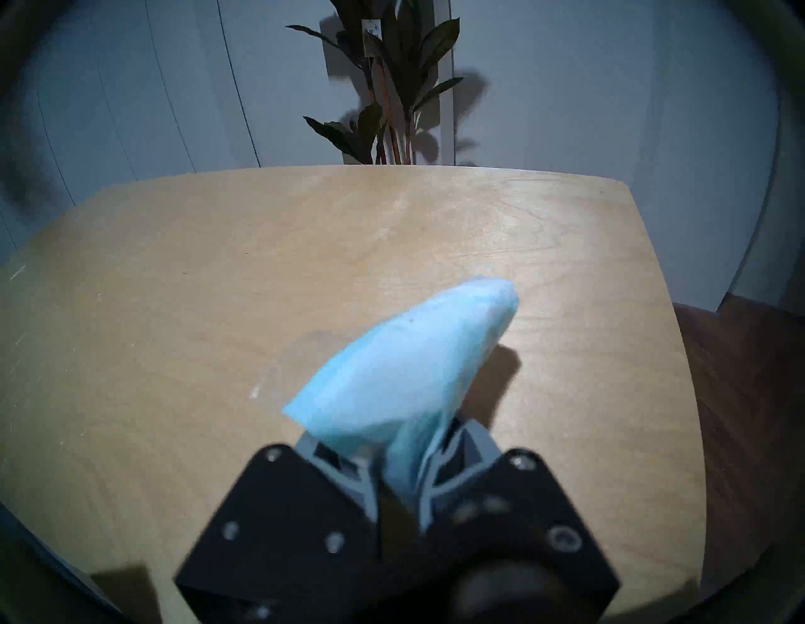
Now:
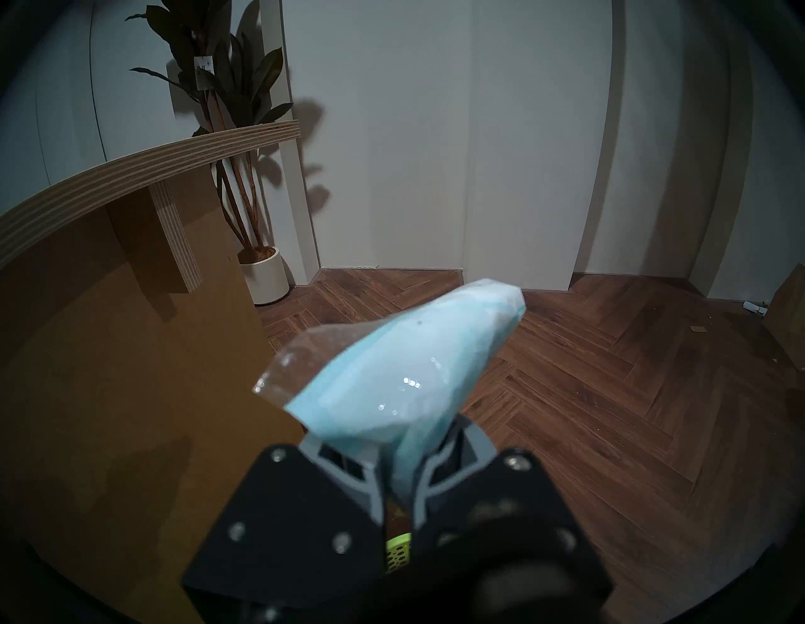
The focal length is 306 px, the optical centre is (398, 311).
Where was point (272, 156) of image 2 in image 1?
[431, 131]
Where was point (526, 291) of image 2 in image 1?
[676, 306]
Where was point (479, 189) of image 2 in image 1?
[653, 191]
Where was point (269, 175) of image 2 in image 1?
[424, 150]
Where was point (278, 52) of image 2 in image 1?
[455, 22]
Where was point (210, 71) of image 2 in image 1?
[378, 36]
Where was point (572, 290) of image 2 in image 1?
[720, 313]
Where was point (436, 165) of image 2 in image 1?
[605, 154]
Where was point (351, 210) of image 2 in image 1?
hidden
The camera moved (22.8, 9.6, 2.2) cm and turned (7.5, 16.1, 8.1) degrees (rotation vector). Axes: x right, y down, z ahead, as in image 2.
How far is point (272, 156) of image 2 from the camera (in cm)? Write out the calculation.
Same point in image 1: (431, 131)
Lens distortion: too large to triangulate
Estimated depth: about 122.9 cm
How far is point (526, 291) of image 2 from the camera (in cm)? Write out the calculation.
Same point in image 1: (676, 306)
Lens distortion: too large to triangulate
Estimated depth: about 140.3 cm
